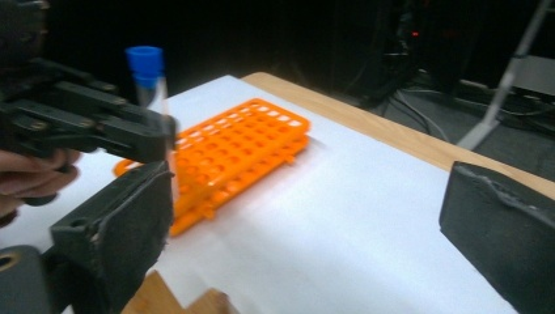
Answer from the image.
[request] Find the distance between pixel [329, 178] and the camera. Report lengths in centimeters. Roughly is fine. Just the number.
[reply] 38
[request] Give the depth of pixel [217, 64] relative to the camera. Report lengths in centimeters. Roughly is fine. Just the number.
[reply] 131
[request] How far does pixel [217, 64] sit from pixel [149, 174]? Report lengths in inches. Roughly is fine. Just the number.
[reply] 52
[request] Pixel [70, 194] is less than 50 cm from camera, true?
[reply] Yes.
